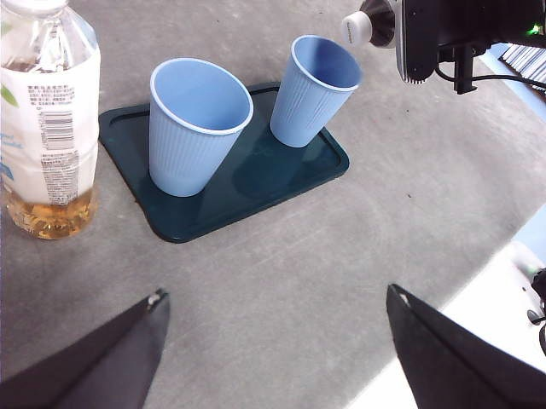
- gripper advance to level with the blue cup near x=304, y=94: 318 millimeters
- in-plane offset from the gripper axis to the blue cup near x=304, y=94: Right 25 millimeters; up 38 millimeters
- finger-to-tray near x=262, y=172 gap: 324 millimeters
